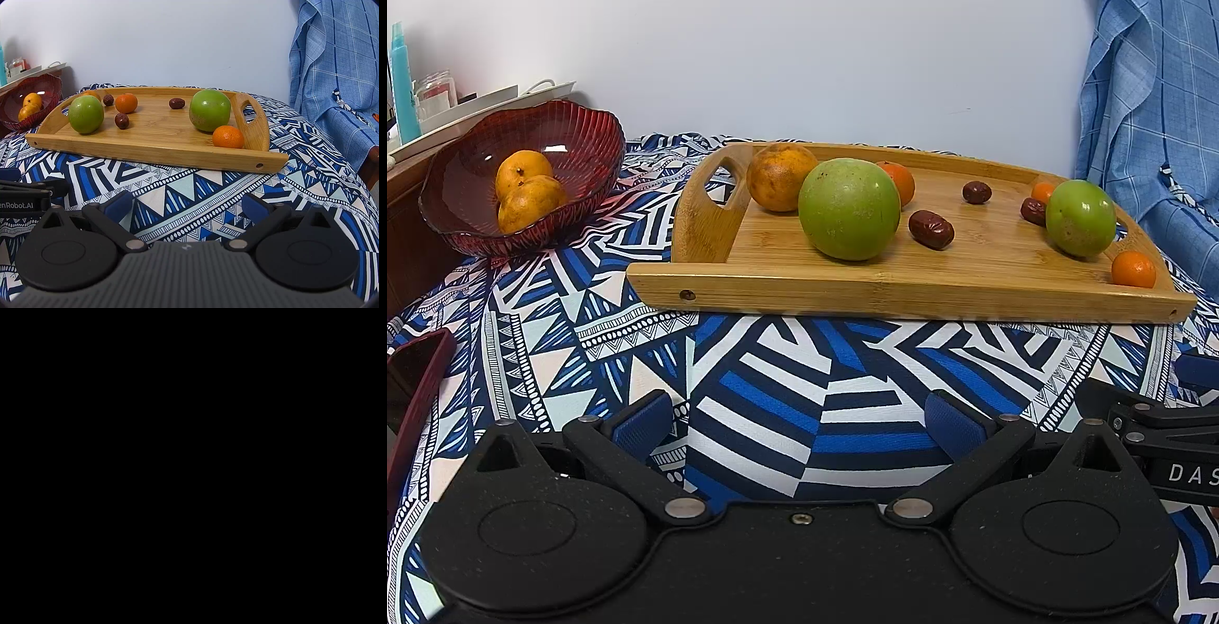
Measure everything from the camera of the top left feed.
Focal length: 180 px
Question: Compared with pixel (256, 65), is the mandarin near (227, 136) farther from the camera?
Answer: nope

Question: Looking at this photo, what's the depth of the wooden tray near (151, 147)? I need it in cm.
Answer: Approximately 17.9 cm.

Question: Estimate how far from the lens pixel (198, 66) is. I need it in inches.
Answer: About 23.4 in from the camera.

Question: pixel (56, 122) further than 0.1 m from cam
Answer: yep

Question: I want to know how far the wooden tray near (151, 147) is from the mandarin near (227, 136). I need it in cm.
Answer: I'd say 8.1 cm.

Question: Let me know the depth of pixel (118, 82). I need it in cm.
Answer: 64.8 cm from the camera.

